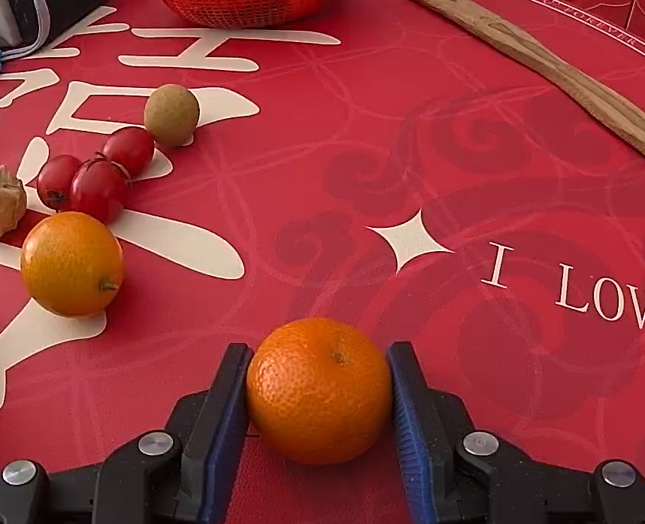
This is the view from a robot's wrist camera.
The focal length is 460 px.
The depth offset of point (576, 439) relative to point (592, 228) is -5 cm.
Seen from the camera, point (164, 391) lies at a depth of 13 cm.
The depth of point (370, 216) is 17 cm.
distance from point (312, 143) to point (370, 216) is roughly 5 cm
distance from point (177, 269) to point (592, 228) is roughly 16 cm
